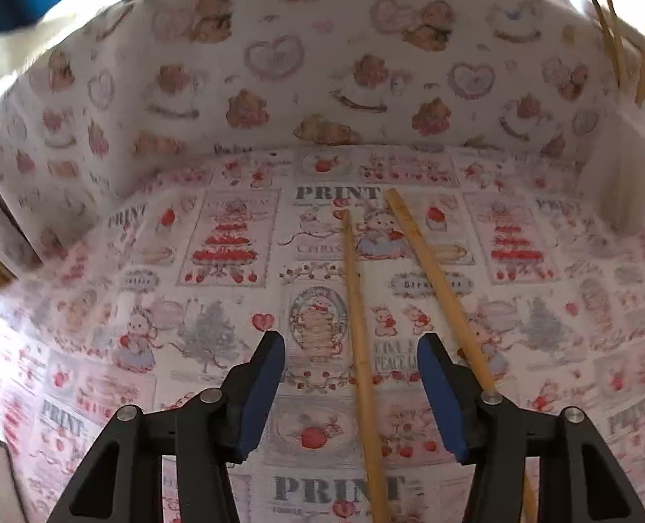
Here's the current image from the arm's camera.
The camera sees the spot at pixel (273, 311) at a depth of 14 centimeters.
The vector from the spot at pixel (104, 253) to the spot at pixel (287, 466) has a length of 21 centimeters.
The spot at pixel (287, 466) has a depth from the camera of 10 centimeters.
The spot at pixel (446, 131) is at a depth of 20 centimeters.
